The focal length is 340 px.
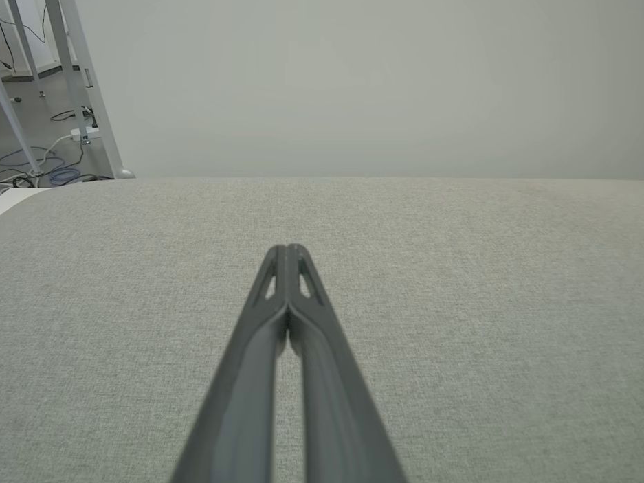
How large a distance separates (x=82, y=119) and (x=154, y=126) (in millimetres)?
1160

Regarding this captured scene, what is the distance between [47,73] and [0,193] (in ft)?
6.199

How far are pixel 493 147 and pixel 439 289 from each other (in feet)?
1.689

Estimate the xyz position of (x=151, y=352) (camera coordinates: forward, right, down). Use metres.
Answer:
(0.232, -0.123, 0.081)

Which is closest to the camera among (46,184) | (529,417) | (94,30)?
(529,417)

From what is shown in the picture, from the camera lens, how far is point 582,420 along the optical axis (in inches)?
9.02

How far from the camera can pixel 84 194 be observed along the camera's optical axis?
0.410 m

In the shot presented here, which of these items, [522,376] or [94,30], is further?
[94,30]

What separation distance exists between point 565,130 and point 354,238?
578 millimetres

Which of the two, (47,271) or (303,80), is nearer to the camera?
(47,271)

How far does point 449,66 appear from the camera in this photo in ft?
1.979

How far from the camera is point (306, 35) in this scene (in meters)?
0.560

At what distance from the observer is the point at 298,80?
23.80 inches

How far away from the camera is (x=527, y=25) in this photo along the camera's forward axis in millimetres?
567

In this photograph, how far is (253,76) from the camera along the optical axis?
597 millimetres

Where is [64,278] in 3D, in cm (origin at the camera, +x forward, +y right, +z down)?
(27.9, -23.5, 3.5)

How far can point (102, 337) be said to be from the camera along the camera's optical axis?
0.236 m

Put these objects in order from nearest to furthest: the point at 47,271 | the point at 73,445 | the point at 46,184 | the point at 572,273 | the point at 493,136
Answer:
the point at 73,445 → the point at 47,271 → the point at 572,273 → the point at 493,136 → the point at 46,184

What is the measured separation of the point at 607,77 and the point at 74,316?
34.06 inches

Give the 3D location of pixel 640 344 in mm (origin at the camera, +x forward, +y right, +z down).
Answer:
(278, 241, 78)

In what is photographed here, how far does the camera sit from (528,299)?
0.301 metres

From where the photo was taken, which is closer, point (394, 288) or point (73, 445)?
point (73, 445)

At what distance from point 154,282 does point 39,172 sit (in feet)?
4.400
